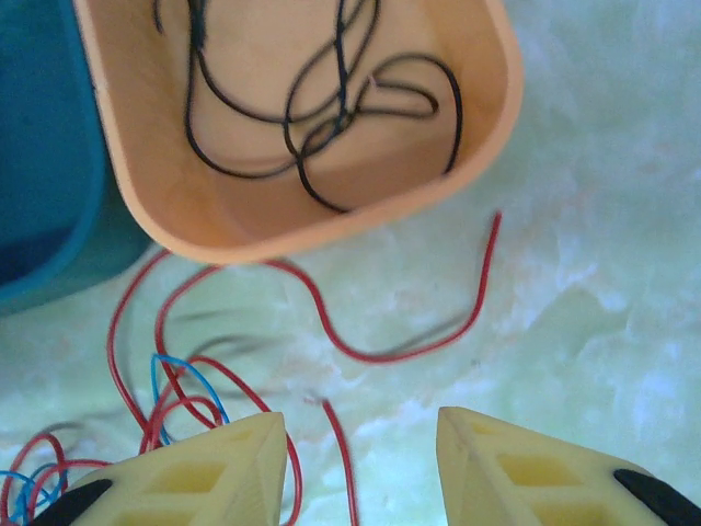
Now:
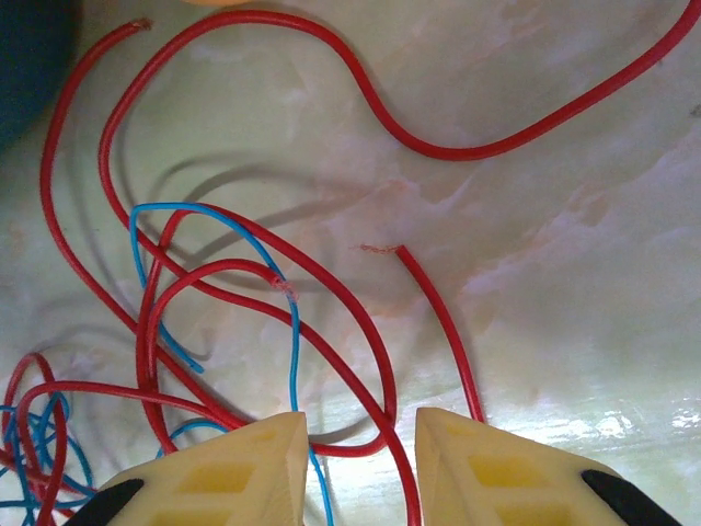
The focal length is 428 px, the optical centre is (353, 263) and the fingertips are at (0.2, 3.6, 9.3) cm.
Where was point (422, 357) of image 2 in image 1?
[327, 469]
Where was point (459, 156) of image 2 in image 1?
[364, 358]
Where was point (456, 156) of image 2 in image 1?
[363, 358]
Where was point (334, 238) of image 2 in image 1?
[288, 390]
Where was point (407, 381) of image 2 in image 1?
[316, 483]
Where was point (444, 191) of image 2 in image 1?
[353, 375]
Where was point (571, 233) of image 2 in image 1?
[414, 411]
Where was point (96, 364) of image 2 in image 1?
[98, 445]
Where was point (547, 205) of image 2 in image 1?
[404, 393]
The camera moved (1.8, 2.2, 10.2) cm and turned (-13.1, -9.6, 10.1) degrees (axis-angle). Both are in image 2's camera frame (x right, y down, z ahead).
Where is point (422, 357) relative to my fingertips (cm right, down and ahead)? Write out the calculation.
Match in image 1: (327, 469)
Lens distortion: small
With the camera's turn undone = (327, 469) rotated by (13.1, 9.6, -10.1) degrees = (424, 355)
Parallax in x = 424 - 422 = 2 px, too small to triangulate
Estimated depth ≈ 12.5 cm
Right of the camera = (x - centre x) · depth / focal length = (422 - 353) · 12.5 / 428 = 2.0 cm
Down from the camera = (y - centre y) · depth / focal length = (357 - 263) · 12.5 / 428 = 2.7 cm
From the fingertips = (right, down, depth) - fingertips = (2.0, 2.7, 12.5) - (0.2, 3.6, 9.3) = (1.8, -0.9, 3.2) cm
If I closed now, would that point be between the fingertips? no
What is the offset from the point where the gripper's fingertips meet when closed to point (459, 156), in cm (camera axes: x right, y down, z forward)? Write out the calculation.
Match in image 1: (364, 358)
Lens distortion: small
With the camera's turn undone = (364, 358) rotated by (13.1, 9.6, -10.1) degrees = (444, 250)
Parallax in y = 250 - 156 = 94 px
Pixels from centre = 250 - 263 = -13 px
Depth = (focal length · move down - pixels from centre · move ahead) / parallax = (428 · 2.2 - (-13) · 10.2) / 94 = (941.6 - (-132.6)) / 94 = 1074.2 / 94 = 11.4 cm
Right of the camera = (x - centre x) · depth / focal length = (459 - 353) · 11.4 / 428 = 2.8 cm
Down from the camera = (y - centre y) · depth / focal length = (156 - 263) · 11.4 / 428 = -2.9 cm
From the fingertips = (right, down, depth) - fingertips = (2.8, -2.9, 11.4) - (0.2, 3.6, 9.3) = (2.6, -6.5, 2.1) cm
If I closed now, would that point be between the fingertips? no
